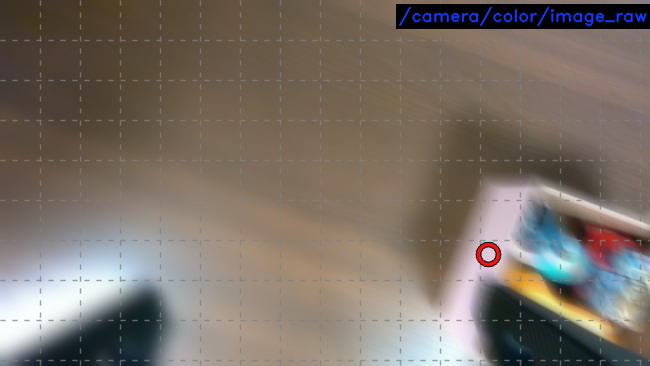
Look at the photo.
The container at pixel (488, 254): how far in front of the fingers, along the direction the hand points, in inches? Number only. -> 9
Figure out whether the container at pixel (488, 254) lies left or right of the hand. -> right
